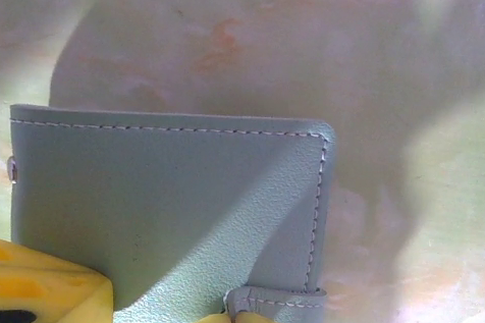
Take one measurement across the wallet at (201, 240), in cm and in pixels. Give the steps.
Actual size ≈ 7.9 cm
Edges: (11, 230), (321, 247)
Size in the image = √((321 − 11)² + (247 − 230)²) = 310 px
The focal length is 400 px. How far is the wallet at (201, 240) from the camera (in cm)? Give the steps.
Distance from the camera = focal length × actual size / size in the image = 400 × 7.9 / 310 = 10.2 cm
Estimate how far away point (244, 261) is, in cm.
9.9
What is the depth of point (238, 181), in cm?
9.4
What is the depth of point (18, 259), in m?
0.09
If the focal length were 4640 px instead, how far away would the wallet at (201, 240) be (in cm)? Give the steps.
Distance from the camera = focal length × actual size / size in the image = 4640 × 7.9 / 310 = 118.2 cm
